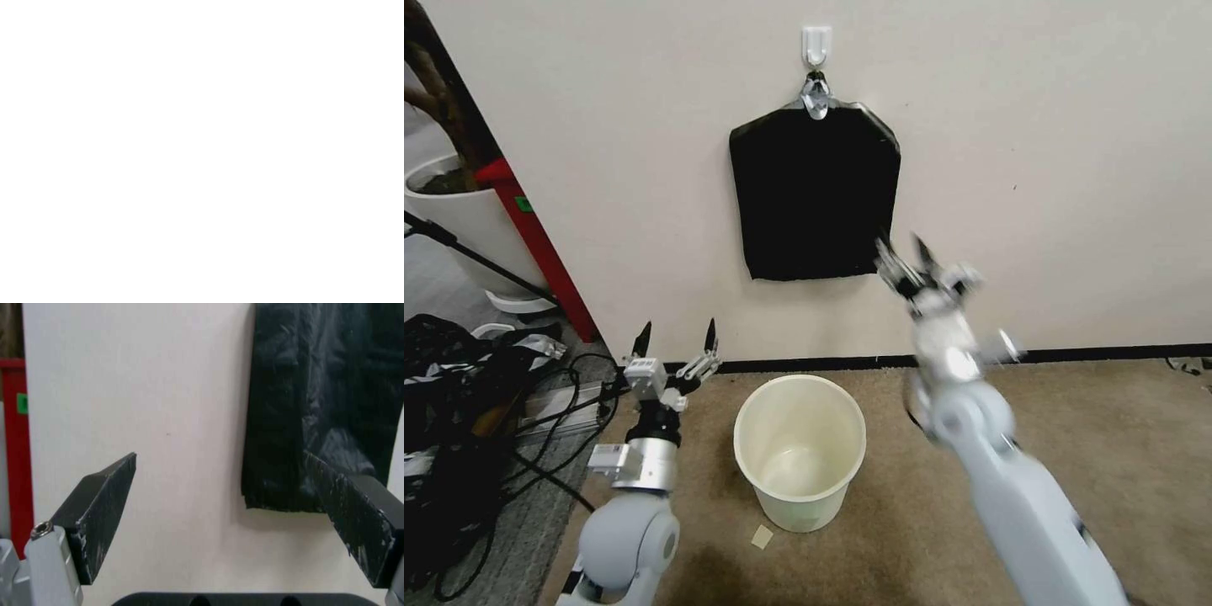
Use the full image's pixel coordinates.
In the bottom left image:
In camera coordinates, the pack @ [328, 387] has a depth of 36 cm.
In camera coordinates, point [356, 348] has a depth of 36 cm.
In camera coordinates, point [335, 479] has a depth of 9 cm.
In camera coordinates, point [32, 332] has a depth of 36 cm.
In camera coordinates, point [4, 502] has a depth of 60 cm.
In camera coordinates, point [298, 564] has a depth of 46 cm.
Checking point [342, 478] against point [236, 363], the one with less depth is point [342, 478].
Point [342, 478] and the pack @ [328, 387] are 33 cm apart.
